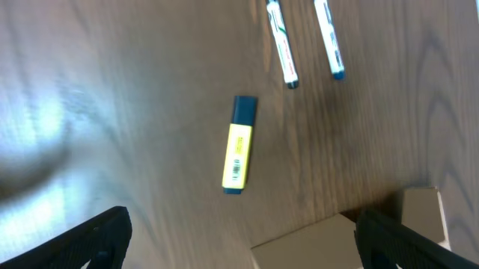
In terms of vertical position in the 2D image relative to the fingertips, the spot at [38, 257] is further down.
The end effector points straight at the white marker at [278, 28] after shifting 0.04 meters to the right and 0.06 meters up.
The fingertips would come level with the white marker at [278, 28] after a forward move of 0.24 meters.
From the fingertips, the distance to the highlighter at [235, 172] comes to 0.19 meters.
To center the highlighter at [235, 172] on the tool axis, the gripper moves 0.01 meters to the left and 0.09 meters down.
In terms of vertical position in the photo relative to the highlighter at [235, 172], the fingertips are further down.
